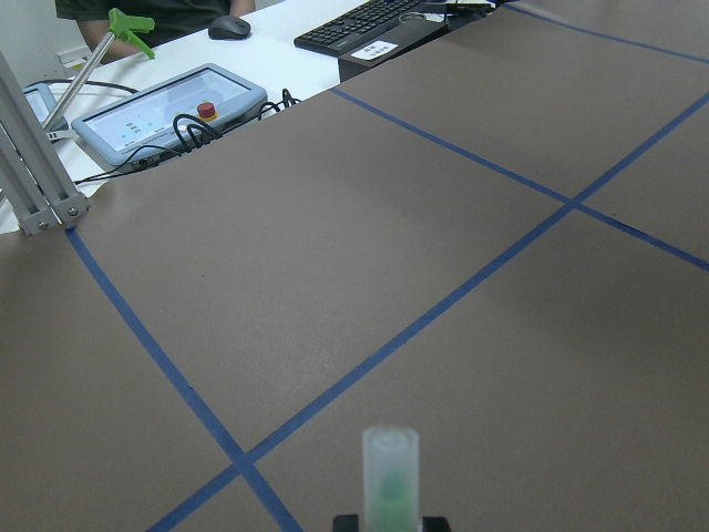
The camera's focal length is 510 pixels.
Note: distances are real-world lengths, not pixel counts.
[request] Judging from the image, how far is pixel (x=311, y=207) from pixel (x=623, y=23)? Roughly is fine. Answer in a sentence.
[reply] Pixel (x=623, y=23) lies at a distance from pixel (x=311, y=207) of about 25 inches.
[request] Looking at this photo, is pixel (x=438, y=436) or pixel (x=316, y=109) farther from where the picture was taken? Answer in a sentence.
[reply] Of the two, pixel (x=438, y=436) and pixel (x=316, y=109), the farther is pixel (x=316, y=109).
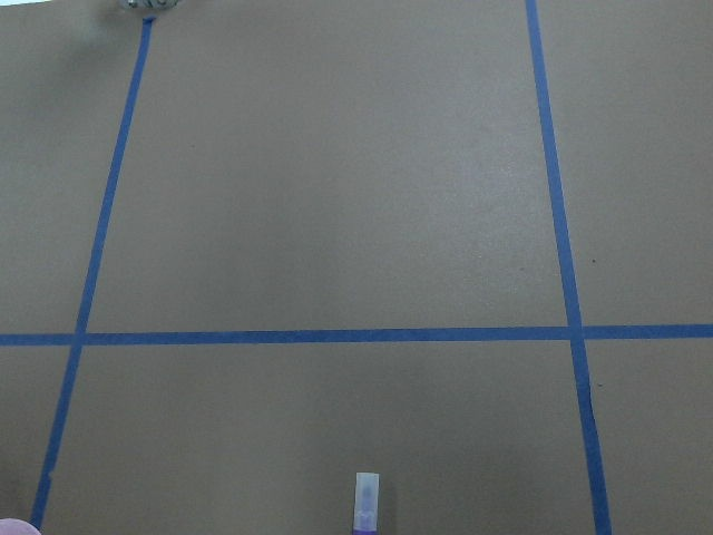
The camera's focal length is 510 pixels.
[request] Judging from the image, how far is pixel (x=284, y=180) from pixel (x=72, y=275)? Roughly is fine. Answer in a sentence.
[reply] Pixel (x=72, y=275) lies at a distance from pixel (x=284, y=180) of about 8 inches.
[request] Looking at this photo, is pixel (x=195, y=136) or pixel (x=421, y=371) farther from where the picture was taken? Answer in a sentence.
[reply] Of the two, pixel (x=195, y=136) and pixel (x=421, y=371), the farther is pixel (x=195, y=136).
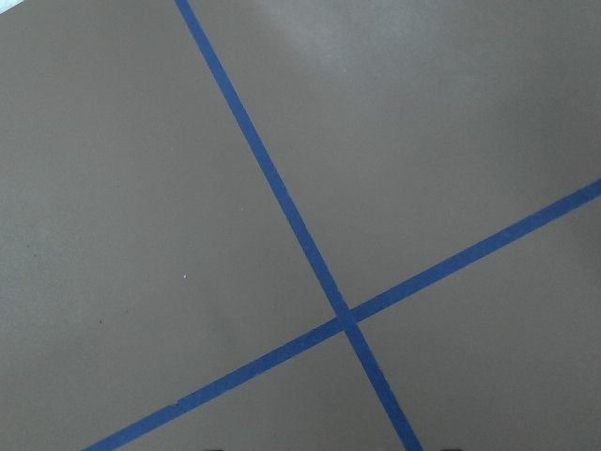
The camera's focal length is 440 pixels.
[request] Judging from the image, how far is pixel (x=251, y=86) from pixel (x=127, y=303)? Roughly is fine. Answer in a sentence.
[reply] Pixel (x=127, y=303) lies at a distance from pixel (x=251, y=86) of about 8 inches.
